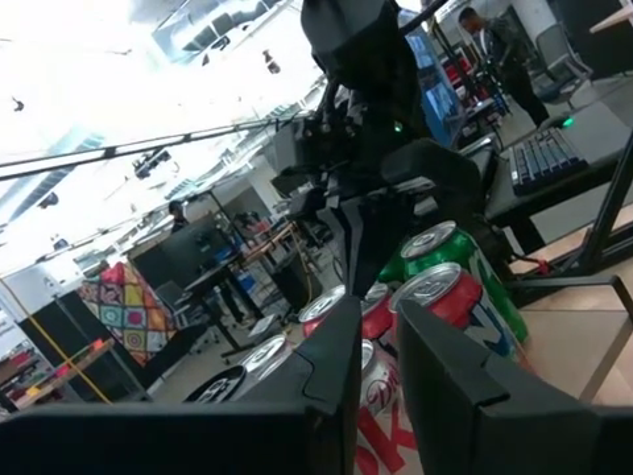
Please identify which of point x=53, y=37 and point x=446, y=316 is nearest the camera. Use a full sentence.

Of the two, point x=53, y=37 and point x=446, y=316, the one nearest the camera is point x=446, y=316.

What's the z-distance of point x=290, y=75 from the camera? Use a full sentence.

From the viewpoint of this photo, point x=290, y=75 is 15.9 feet away.

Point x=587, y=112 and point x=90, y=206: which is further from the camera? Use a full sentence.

Comparing point x=90, y=206 and point x=587, y=112, the more distant object is point x=90, y=206.

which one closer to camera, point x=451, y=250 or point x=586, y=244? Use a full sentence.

Comparing point x=451, y=250 with point x=586, y=244, the nearer to the camera is point x=451, y=250.

